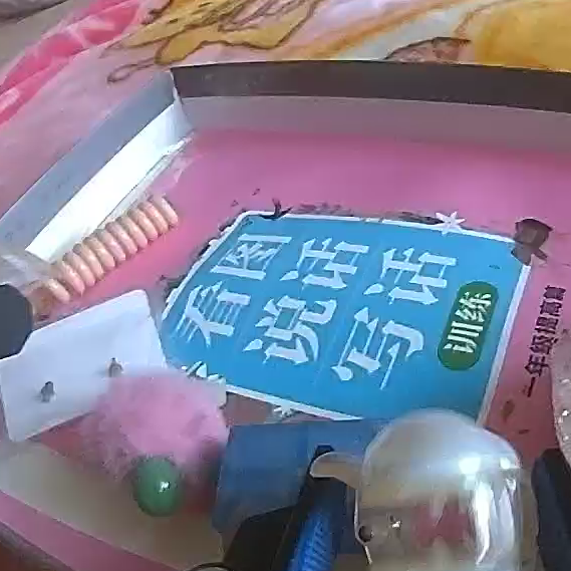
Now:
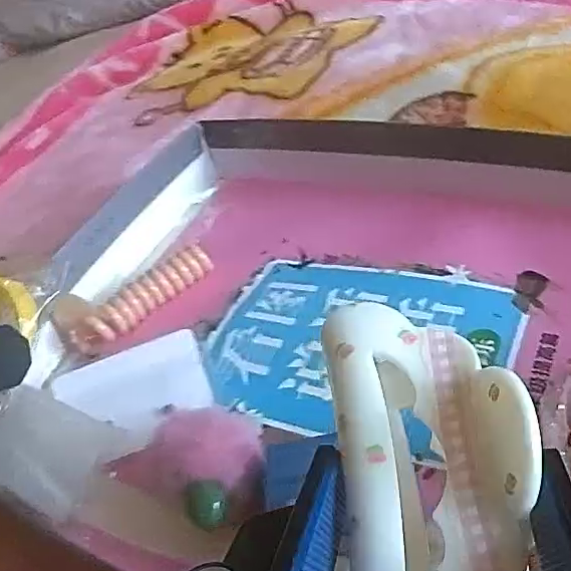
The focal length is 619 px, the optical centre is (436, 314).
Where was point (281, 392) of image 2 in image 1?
[247, 355]
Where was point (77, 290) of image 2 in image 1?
[34, 249]
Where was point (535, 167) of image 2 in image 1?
[535, 107]
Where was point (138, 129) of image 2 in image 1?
[111, 86]
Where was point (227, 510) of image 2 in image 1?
[179, 492]
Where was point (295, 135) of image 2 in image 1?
[271, 81]
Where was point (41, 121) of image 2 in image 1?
[13, 83]
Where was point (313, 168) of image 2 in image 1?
[291, 114]
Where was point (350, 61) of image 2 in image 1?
[335, 10]
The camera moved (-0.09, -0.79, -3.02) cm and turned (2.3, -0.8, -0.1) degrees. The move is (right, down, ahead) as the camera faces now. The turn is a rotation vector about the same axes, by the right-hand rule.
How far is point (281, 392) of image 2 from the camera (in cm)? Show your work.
Same point in image 1: (247, 355)
Lens distortion: too large to triangulate
Estimated depth ≈ 22.4 cm
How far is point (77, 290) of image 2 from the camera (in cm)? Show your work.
Same point in image 1: (34, 249)
Lens distortion: too large to triangulate
Estimated depth ≈ 25.8 cm
